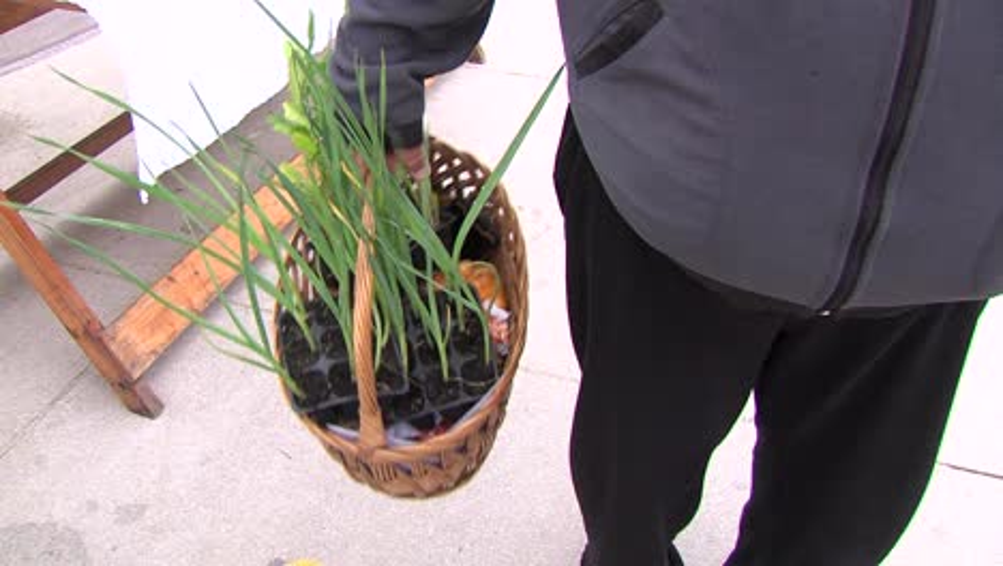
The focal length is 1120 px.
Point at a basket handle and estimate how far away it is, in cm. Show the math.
Position in the image: (365, 339)
Opposite edges: (367, 174), (369, 451)
Apparent size = √((369 - 367)² + (451 - 174)²) = 277 px
Real size ≈ 28.5 cm
Depth = focal length · real size / apparent size = 1120 · 28.5 / 277 = 115.2 cm
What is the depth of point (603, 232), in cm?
113.3
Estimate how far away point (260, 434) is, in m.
1.951
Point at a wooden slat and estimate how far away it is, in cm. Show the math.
Position in the image: (183, 292)
Opposite edges: (121, 359), (298, 159)
Apparent size = √((298 - 121)² + (359 - 159)²) = 267 px
Real size ≈ 48.4 cm
Depth = focal length · real size / apparent size = 1120 · 48.4 / 267 = 203.0 cm
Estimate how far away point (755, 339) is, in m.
1.149
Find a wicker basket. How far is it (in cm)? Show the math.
Position in the image: (487, 419)
Opposite edges: (397, 496), (483, 166)
Apparent size = √((483 - 397)² + (496 - 166)²) = 341 px
Real size ≈ 37.7 cm
Depth = focal length · real size / apparent size = 1120 · 37.7 / 341 = 123.8 cm
